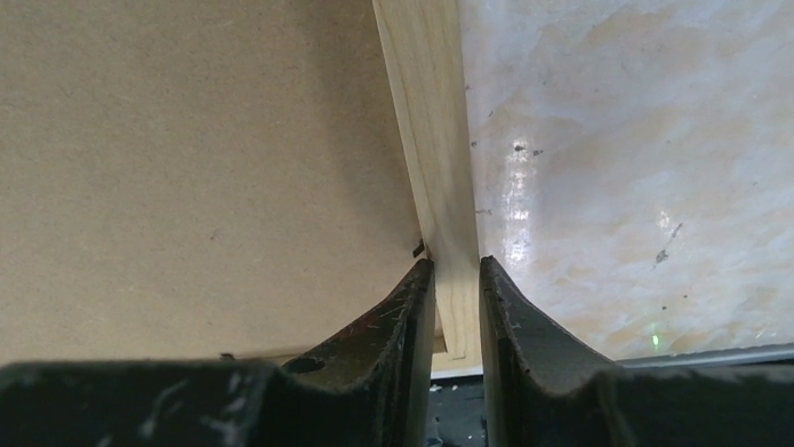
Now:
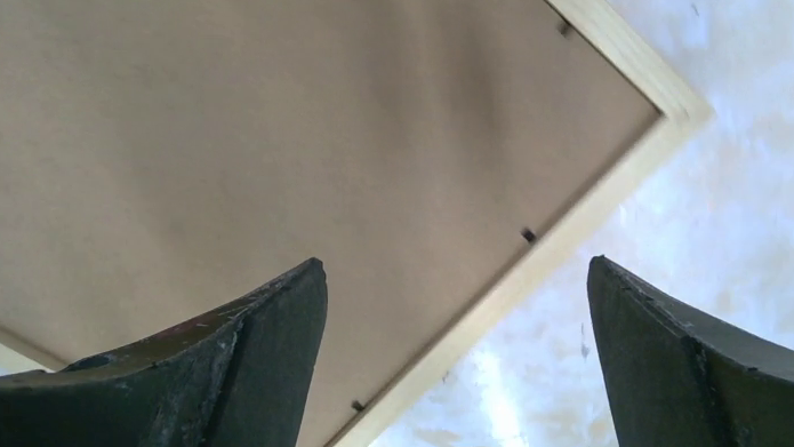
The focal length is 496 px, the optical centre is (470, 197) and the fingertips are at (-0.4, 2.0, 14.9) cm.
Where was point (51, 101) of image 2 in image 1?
out of view
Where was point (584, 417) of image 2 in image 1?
[610, 326]
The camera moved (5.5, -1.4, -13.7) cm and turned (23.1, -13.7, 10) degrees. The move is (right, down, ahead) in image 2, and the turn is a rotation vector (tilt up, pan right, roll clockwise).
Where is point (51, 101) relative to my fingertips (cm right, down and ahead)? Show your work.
Same point in image 1: out of view, so can't triangulate
Depth ≈ 22.0 cm
Right of the camera ≈ -18.9 cm
Down from the camera ≈ -4.4 cm
From the fingertips = (right, down, depth) - fingertips = (-18.9, -4.4, 22.0) - (-0.4, 2.0, 14.9) = (-18.5, -6.4, 7.1) cm
Between the fingers? no
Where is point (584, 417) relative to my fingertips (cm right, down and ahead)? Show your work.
Same point in image 1: (610, 326)
Lens distortion: small
Without the rotation = (610, 326) rotated by (-23.1, 13.7, -10) degrees = (853, 564)
Disparity in x = 853 - 584 = 269 px
Pixels from centre = 853 - 470 = 383 px
Depth = (focal length * move right - pixels from centre * move ahead) / disparity = (496 * 5.5 - 383 * (-13.7)) / 269 = (2728 - (-5247.1)) / 269 = 7975.1 / 269 = 29.6 cm
Right of the camera = (x - centre x) * depth / focal length = (584 - 470) * 29.6 / 496 = 6.8 cm
Down from the camera = (y - centre y) * depth / focal length = (417 - 197) * 29.6 / 496 = 13.1 cm
From the fingertips = (right, down, depth) - fingertips = (6.8, 13.1, 29.6) - (-0.4, 2.0, 14.9) = (7.2, 11.1, 14.7) cm
Between the fingers? no
